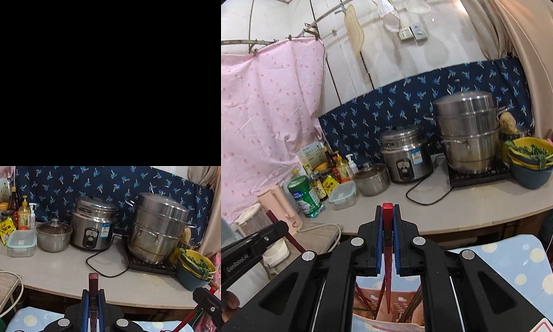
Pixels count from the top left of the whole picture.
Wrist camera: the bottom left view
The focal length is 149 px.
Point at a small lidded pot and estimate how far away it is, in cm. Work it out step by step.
Position in the image: (54, 235)
Edge pixels: (48, 252), (57, 218)
Size in pixels = √((57 - 48)² + (252 - 218)²) = 35 px
Actual size ≈ 17.4 cm
Depth = focal length · actual size / size in pixels = 149 · 17.4 / 35 = 74.1 cm
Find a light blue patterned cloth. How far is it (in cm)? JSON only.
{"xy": [30, 323], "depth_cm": 41.5}
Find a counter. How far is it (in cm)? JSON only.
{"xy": [69, 272], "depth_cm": 62.6}
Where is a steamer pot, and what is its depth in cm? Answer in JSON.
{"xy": [158, 228], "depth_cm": 61.1}
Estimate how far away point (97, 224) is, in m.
0.717
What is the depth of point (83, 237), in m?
0.749
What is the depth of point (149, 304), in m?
0.535
